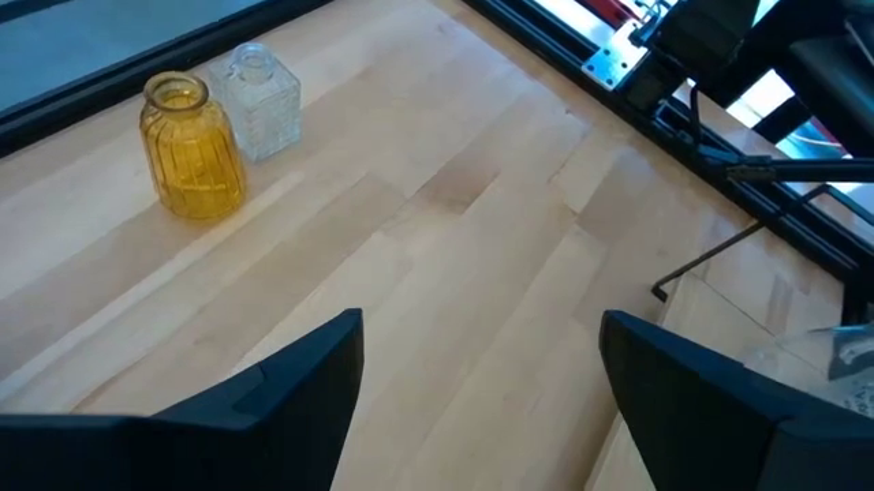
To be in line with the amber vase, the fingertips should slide 0.185 m left.
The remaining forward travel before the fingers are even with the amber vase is 0.218 m.
